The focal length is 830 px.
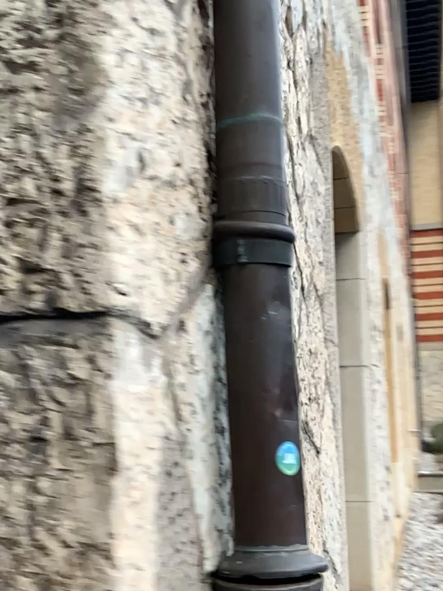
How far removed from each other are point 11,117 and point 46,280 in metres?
0.18

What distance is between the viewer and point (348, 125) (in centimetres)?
376

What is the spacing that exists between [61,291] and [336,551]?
77.1 inches

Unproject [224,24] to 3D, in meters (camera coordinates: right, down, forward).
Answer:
(0.00, -0.39, 1.22)

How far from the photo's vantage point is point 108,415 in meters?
0.82

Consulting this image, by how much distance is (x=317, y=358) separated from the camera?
2.57 meters

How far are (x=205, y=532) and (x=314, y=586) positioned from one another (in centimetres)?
15

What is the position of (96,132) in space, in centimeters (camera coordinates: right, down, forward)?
(-13, -17, 88)

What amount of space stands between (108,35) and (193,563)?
63 centimetres

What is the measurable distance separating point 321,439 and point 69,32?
70.6 inches

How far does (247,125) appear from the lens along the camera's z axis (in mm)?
1167

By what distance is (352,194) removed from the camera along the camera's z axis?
3766 mm

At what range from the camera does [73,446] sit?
823mm

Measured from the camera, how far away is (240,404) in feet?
3.69

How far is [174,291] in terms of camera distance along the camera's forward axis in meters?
1.02

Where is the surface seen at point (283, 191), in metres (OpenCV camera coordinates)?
(0.09, -0.15, 1.18)

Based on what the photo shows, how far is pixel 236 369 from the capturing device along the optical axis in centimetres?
113
